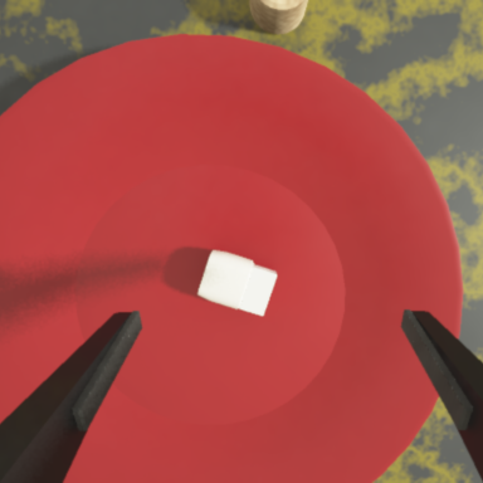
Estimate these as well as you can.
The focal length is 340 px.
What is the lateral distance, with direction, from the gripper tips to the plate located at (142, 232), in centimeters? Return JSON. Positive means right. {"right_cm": -5.9}
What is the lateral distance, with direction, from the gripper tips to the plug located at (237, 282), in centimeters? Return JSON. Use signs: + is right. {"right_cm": -1.5}
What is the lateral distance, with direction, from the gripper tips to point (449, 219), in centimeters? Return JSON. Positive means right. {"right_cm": 7.6}
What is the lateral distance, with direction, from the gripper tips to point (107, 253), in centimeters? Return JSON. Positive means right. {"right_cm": -7.5}
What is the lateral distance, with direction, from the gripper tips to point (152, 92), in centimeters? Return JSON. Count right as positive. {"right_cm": -4.8}
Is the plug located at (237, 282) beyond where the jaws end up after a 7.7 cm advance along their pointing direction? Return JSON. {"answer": false}
